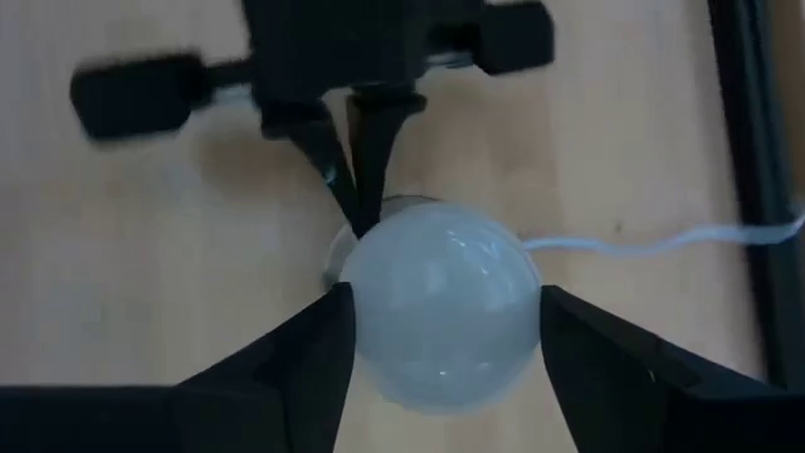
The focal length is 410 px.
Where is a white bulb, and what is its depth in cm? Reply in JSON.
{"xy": [440, 272], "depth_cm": 10.3}
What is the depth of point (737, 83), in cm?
26.6
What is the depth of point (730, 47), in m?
0.268
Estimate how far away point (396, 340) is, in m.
0.104
